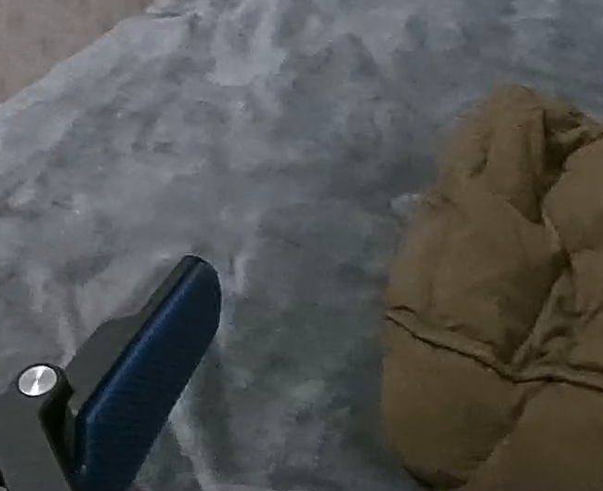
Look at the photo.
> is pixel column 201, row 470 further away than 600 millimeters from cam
No
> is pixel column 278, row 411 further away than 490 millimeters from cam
No
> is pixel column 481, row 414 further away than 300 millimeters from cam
No
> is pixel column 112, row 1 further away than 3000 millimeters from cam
No
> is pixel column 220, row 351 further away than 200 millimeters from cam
Yes
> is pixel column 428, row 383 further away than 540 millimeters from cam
No
